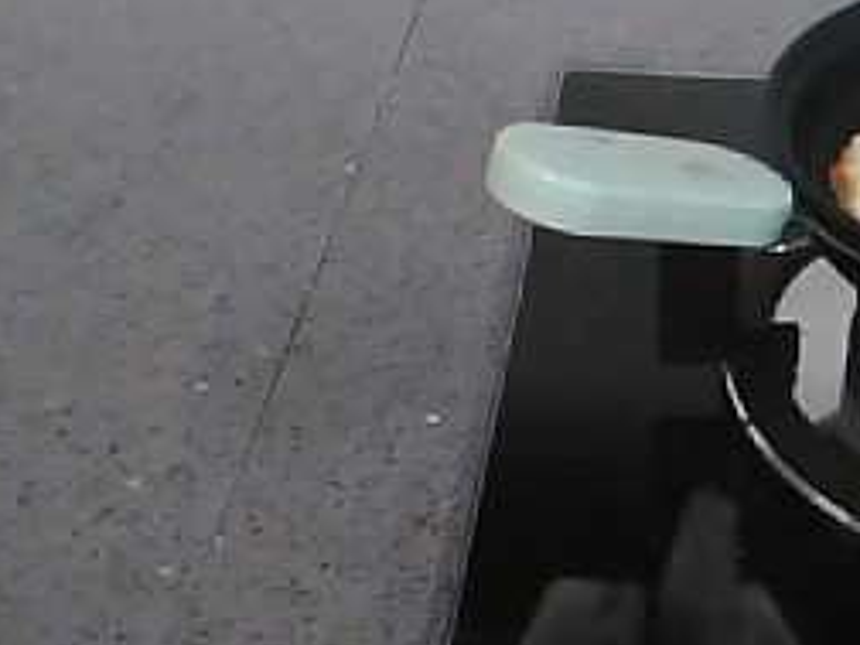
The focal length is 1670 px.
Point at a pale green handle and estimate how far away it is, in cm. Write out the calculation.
Location: (578, 179)
Edges: (486, 170), (791, 203)
Size in pixels = sqrt((791 - 486)^2 + (203 - 170)^2) = 307 px
Real size ≈ 6.1 cm
Distance = focal length * real size / size in pixels = 1670 * 6.1 / 307 = 33.2 cm
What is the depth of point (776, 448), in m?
0.409
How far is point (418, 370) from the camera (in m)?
0.450
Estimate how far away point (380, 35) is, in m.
0.615
